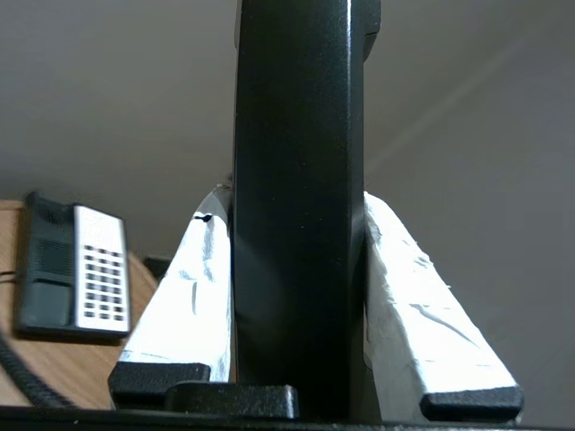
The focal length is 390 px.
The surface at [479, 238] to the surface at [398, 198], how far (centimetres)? About 23.7 cm, straight-line.
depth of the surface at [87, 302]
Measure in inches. Maybe 20.6 in.
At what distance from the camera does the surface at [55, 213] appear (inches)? About 22.3 in from the camera.
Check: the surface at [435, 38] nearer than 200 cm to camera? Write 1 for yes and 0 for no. 1
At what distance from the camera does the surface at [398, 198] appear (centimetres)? It's roughly 110.2 cm from the lens.
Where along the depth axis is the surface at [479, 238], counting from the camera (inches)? The depth is 37.2 in.
